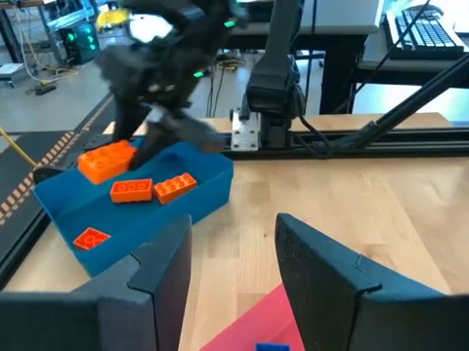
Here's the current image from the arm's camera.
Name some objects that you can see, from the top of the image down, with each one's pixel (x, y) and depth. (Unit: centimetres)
black keyboard: [429, 38]; 78.3 cm
blue plastic bin: [73, 204]; 50.7 cm
red sheet: [272, 320]; 30.8 cm

